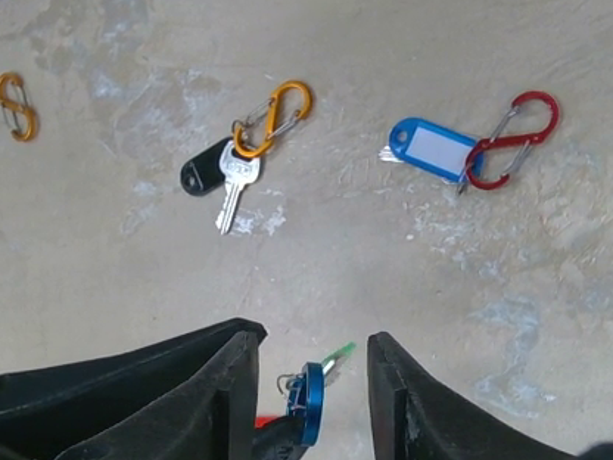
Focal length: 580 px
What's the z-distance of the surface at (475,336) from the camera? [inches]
about 11.0in
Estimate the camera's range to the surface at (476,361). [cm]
about 28.0cm
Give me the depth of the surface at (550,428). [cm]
about 26.4cm
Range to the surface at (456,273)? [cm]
about 28.5cm
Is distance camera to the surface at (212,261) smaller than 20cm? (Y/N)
N
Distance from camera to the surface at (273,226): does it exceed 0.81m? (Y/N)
N
